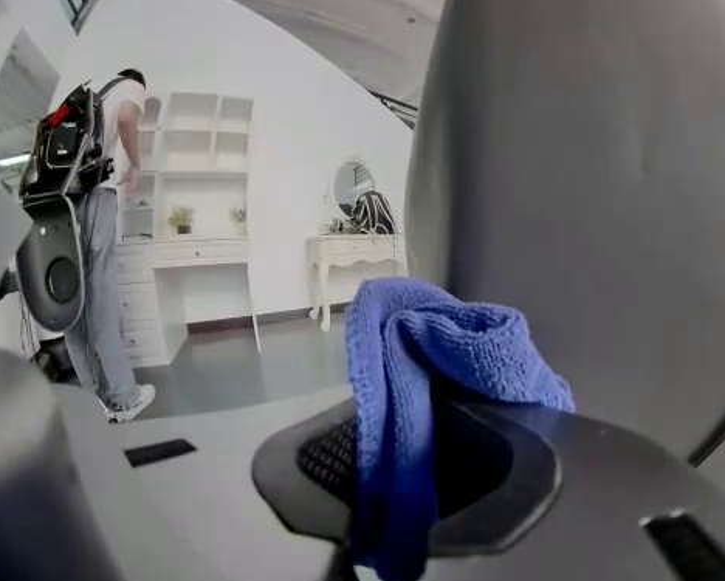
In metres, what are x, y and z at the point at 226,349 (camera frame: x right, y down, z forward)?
(-1.006, 0.438, 1.683)

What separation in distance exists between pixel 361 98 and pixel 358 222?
1.552 m

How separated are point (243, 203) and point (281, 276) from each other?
2.312ft

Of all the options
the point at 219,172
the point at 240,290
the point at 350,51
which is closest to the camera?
the point at 219,172

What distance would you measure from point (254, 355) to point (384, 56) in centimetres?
768.9

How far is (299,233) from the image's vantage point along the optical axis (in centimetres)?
217.2

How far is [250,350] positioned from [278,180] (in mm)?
1425

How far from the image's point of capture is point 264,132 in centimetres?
182.2

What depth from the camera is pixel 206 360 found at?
150.9 centimetres

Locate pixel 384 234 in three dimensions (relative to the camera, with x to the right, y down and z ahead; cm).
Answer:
(19.4, -50.4, 208.1)

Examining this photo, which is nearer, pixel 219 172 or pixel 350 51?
pixel 219 172

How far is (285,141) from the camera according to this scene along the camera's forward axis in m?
1.936

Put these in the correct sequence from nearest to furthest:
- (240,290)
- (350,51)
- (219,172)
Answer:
1. (219,172)
2. (240,290)
3. (350,51)

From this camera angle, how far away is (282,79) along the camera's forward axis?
1.773 metres

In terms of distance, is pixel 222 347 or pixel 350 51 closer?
pixel 222 347

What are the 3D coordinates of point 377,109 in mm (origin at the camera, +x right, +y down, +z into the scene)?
(81, -2088, 2280)

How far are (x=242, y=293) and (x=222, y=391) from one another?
102.6cm

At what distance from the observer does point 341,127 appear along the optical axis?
2152mm

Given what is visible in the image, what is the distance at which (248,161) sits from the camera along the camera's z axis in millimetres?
1741

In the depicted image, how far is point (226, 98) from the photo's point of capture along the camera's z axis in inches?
59.51

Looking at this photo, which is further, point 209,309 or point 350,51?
point 350,51

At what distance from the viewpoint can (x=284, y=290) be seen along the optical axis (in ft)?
7.171

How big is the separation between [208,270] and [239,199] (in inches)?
25.28
